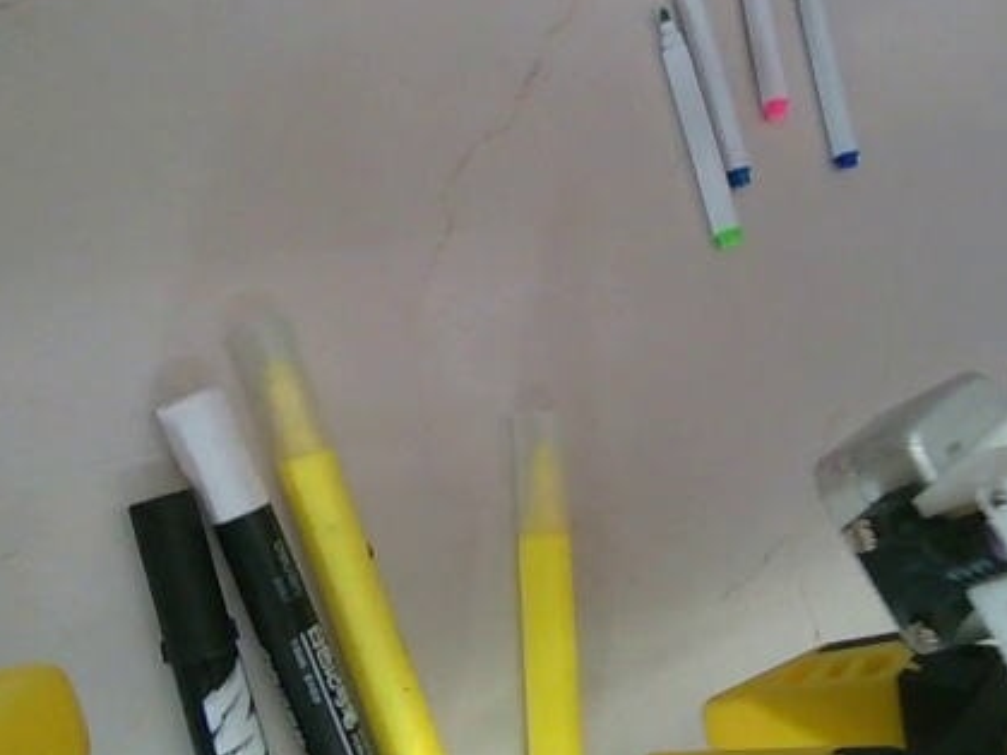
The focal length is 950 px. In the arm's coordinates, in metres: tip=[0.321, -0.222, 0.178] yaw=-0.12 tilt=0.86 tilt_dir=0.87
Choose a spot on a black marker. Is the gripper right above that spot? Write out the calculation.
Black marker: pixel (234, 710)
Going straight down, the gripper lands at: (210, 644)
Offset right in the picture ≈ 0.007 m
Offset up in the picture ≈ -0.014 m
Picture right, in the arm's axes = (cos(yaw), sin(yaw)) = (cos(-0.12), sin(-0.12)) = (0.993, -0.120)
Picture up, in the arm's axes = (-sin(yaw), cos(yaw)) = (0.120, 0.993)
Move = offset right × picture right + offset up × picture up = 0.007 × (0.993, -0.120) + (-0.014) × (0.120, 0.993) = (0.005, -0.015) m
Target = tip + move = (0.321, -0.222) + (0.005, -0.015) = (0.326, -0.237) m
Length of the move = √(0.005² + (-0.015)²) = 0.016 m
Lined up (within 0.02 m)? 0.016 < 0.02, so yes
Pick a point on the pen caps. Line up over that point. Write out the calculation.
Pen caps: pixel (534, 472)
Going straight down, the gripper lands at: (210, 644)
Offset right in the picture ≈ 0.092 m
Offset up in the picture ≈ 0.045 m
Picture right, in the arm's axes = (cos(yaw), sin(yaw)) = (cos(-0.12), sin(-0.12)) = (0.993, -0.120)
Picture up, in the arm's axes = (-sin(yaw), cos(yaw)) = (0.120, 0.993)
Move = offset right × picture right + offset up × picture up = 0.092 × (0.993, -0.120) + 0.045 × (0.120, 0.993) = (0.097, 0.034) m
Target = tip + move = (0.321, -0.222) + (0.097, 0.034) = (0.418, -0.188) m
Length of the move = √(0.097² + 0.034²) = 0.103 m
Already lined up (within 0.02 m)? 0.103 ≥ 0.02, so no
